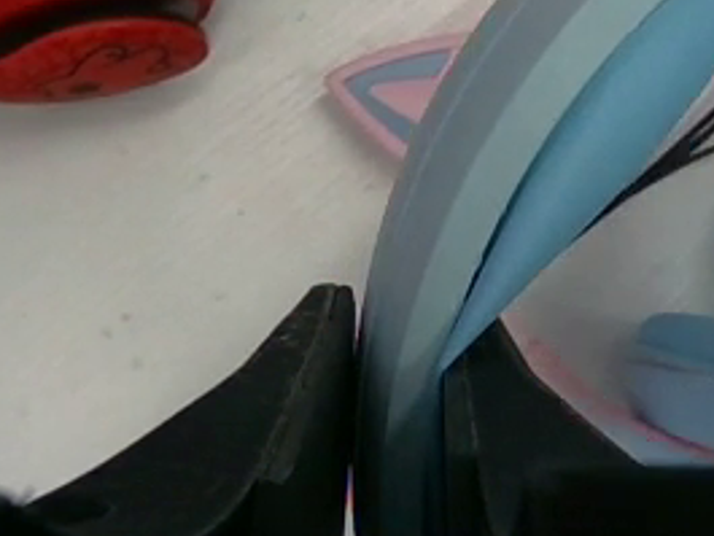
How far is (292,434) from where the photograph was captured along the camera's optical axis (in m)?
0.09

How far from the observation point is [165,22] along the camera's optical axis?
0.29 m

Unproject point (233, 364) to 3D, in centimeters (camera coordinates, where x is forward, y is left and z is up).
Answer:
(35.9, 4.1, -3.2)

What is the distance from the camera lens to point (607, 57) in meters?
0.11

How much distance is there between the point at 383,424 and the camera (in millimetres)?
117

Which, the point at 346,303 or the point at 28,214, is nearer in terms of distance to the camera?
the point at 346,303

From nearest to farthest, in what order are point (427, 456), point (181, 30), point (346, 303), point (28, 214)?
point (427, 456) → point (346, 303) → point (181, 30) → point (28, 214)

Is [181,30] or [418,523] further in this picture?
[181,30]

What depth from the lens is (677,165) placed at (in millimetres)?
369

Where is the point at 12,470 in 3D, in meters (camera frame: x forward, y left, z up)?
(0.353, 0.111, -0.065)

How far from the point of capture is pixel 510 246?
0.372 feet

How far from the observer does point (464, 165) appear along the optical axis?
0.367 feet

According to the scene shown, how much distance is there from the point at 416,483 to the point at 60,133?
26.7cm

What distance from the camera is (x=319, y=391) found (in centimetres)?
10.8

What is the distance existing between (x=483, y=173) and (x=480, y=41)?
2.1 centimetres

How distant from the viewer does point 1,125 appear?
0.35 meters

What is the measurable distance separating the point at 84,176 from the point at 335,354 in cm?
25.2

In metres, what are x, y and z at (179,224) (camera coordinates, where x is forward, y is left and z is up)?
(0.357, 0.059, 0.015)

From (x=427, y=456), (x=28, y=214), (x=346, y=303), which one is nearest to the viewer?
(x=427, y=456)

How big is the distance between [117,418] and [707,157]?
224mm

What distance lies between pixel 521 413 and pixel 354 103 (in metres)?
0.25

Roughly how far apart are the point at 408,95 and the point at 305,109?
4.0 centimetres
